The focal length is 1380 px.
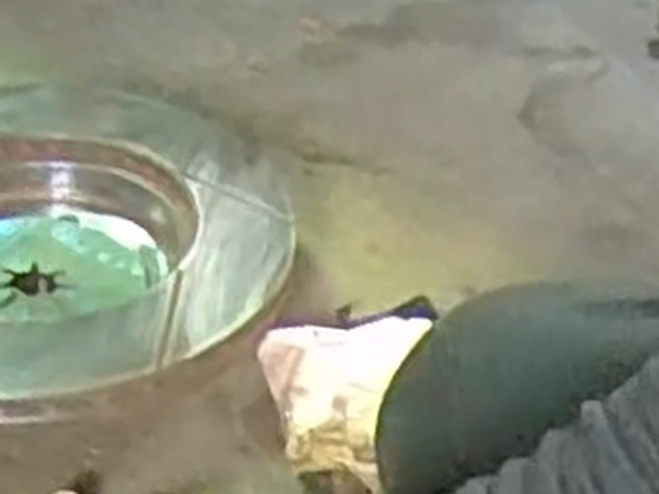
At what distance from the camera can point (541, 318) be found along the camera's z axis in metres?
0.449

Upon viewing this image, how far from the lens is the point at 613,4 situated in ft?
3.462

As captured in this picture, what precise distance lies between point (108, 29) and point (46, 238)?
0.267 m

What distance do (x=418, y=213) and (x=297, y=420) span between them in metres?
0.217

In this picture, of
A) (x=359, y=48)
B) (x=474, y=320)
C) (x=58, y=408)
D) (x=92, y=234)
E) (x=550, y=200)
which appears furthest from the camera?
(x=359, y=48)

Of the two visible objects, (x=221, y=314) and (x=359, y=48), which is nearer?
(x=221, y=314)

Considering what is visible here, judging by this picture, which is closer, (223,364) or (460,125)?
(223,364)

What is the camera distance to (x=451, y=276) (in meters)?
0.768

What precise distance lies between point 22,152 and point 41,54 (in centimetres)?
19.1

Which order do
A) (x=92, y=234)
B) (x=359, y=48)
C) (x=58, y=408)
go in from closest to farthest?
(x=58, y=408) → (x=92, y=234) → (x=359, y=48)

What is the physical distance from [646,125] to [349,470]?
41.5cm

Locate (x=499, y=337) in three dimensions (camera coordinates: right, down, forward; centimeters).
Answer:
(5.6, 3.0, 45.4)

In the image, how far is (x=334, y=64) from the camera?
3.088ft

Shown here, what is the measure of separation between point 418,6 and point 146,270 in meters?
0.382

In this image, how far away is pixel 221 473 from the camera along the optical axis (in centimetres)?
62.7

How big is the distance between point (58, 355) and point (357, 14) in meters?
0.465

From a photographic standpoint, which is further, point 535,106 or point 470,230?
point 535,106

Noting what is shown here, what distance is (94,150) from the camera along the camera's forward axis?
0.753 m

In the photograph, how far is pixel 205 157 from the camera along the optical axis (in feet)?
2.435

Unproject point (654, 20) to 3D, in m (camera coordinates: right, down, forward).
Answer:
(0.243, -0.170, 1.028)

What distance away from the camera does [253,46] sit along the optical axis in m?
0.961

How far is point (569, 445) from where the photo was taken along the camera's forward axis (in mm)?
316

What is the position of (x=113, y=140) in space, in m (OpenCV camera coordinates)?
(-0.118, -0.058, 0.757)
